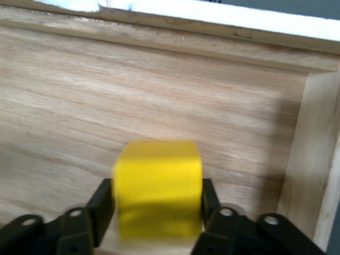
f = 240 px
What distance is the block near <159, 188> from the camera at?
134mm or so.
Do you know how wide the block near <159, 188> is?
It measures about 50mm.
